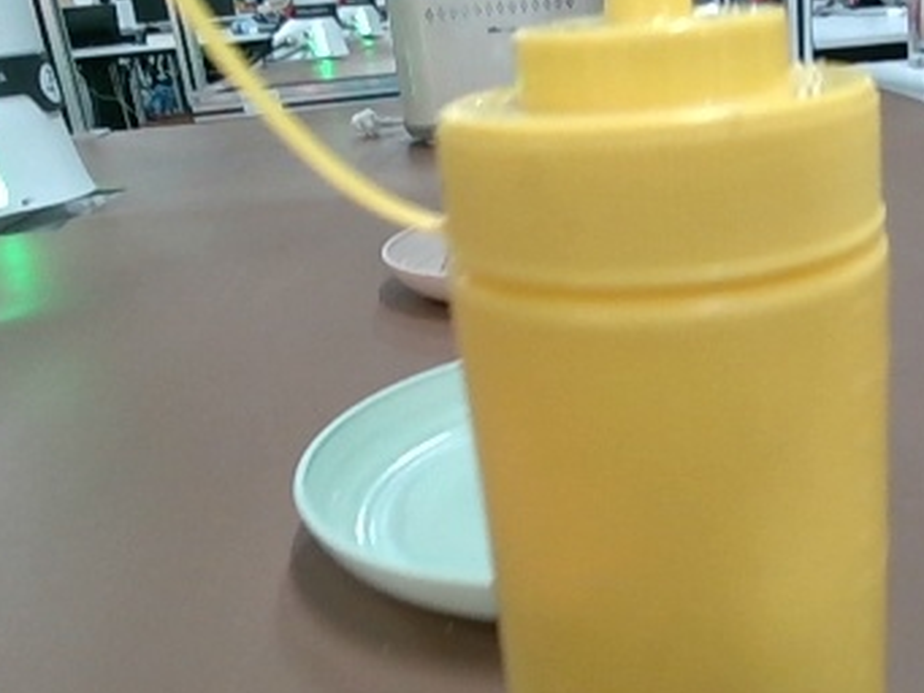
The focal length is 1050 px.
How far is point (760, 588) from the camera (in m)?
0.132
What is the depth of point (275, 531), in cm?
37.8
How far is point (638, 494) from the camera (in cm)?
12.6
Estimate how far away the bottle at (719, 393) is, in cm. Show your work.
Actual size ≈ 5.3 cm
Opposite edges: (472, 410), (886, 382)
Size in pixels = √((886 - 472)² + (410 - 382)²) = 415 px
Distance from the camera = focal length × actual size / size in pixels = 1050 × 5.3 / 415 = 13.4 cm
